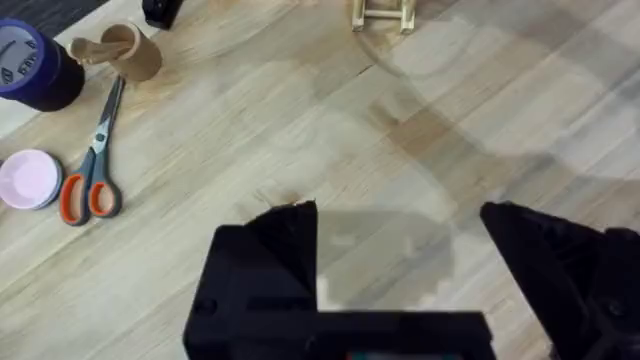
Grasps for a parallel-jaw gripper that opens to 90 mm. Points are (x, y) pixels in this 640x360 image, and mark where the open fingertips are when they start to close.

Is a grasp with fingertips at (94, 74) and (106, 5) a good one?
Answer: Yes

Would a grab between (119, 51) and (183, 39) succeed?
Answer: No

